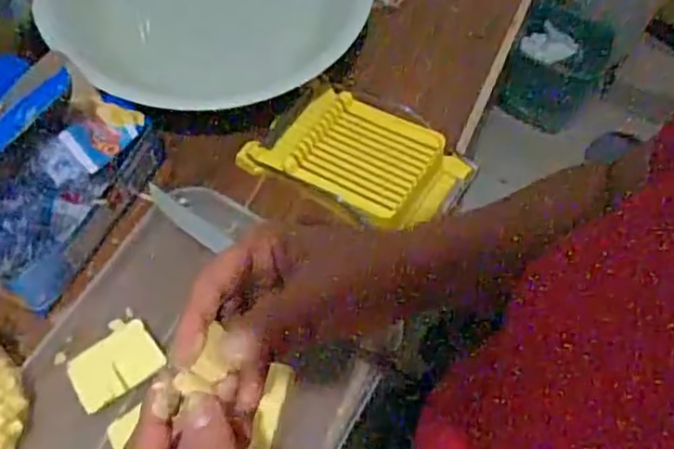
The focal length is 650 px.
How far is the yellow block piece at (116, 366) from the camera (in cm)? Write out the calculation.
Endpoints: (73, 389), (152, 336)
Actual span ≈ 7.4 cm
Span in pixels = √((152 - 73)² + (389 - 336)²) = 95 px
Depth = focal length × actual span / span in pixels = 650 × 7.4 / 95 = 50.6 cm
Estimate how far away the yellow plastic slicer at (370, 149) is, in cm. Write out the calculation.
Endpoints: (235, 157), (475, 170)
Actual span ≈ 22.1 cm
Span in pixels = √((475 - 235)² + (170 - 157)²) = 240 px
Depth = focal length × actual span / span in pixels = 650 × 22.1 / 240 = 59.9 cm
